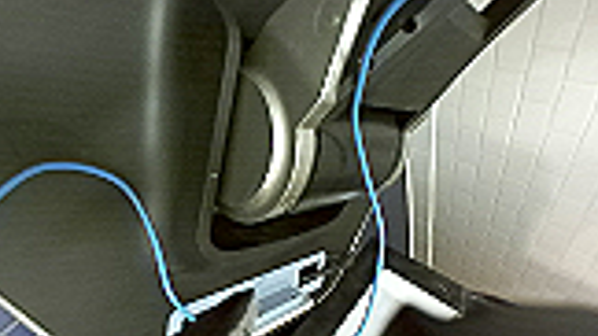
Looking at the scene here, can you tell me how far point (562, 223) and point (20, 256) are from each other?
141.2 centimetres

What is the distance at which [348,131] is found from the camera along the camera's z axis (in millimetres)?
241

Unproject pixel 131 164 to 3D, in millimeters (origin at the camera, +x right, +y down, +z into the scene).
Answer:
(-115, -2, 225)

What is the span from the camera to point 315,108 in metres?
0.20

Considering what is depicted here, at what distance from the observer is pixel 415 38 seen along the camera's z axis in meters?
0.19

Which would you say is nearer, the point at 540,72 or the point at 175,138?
the point at 175,138

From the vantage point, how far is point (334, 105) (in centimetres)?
20.5

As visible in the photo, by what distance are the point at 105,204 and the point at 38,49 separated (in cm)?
9.8

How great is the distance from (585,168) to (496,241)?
0.61 meters

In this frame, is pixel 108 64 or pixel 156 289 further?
pixel 156 289

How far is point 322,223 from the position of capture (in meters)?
0.38

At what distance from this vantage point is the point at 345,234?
0.48m

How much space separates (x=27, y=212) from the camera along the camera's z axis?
18.6 centimetres

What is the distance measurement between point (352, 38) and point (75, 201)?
0.20 meters

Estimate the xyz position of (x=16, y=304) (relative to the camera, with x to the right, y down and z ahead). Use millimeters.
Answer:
(-169, 82, 192)

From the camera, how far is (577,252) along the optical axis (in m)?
1.17

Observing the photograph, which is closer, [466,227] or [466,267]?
[466,227]
